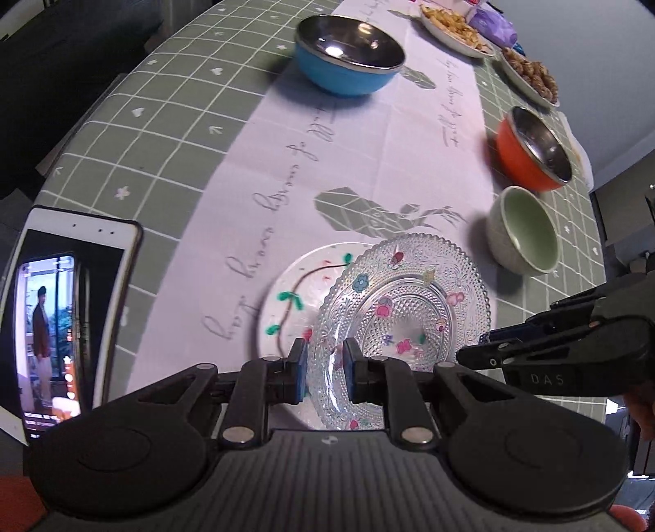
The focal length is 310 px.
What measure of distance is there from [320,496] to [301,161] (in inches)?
10.90

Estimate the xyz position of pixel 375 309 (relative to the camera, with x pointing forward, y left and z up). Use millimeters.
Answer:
(186, -29, -23)

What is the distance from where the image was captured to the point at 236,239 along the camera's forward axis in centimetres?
23.7

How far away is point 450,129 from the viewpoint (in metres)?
0.36

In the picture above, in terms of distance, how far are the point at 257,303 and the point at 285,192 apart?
0.335 feet

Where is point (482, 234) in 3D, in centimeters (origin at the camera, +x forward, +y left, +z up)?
(31.1, -17.3, 4.4)

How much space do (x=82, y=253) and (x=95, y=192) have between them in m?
0.07

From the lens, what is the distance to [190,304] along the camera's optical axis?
0.697 feet

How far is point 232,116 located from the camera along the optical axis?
0.907 ft

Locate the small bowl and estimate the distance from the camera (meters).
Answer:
[526,233], 0.307 meters

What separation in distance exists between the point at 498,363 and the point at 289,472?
16.6 cm

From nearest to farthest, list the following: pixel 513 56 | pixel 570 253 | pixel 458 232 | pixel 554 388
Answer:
1. pixel 554 388
2. pixel 458 232
3. pixel 570 253
4. pixel 513 56

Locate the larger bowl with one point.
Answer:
(532,147)

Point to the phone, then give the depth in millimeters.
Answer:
[70, 311], 168 millimeters

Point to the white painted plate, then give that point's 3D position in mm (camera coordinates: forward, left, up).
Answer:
[287,303], at (214, 29, -21)

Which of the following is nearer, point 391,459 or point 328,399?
point 391,459

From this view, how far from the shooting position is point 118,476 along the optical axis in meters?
0.04

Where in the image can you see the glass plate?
(403, 303)

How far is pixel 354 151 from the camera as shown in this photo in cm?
30.0

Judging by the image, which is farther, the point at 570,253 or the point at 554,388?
the point at 570,253

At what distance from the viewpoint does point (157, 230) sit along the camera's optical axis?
22.2 centimetres

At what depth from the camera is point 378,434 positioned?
6.1 centimetres
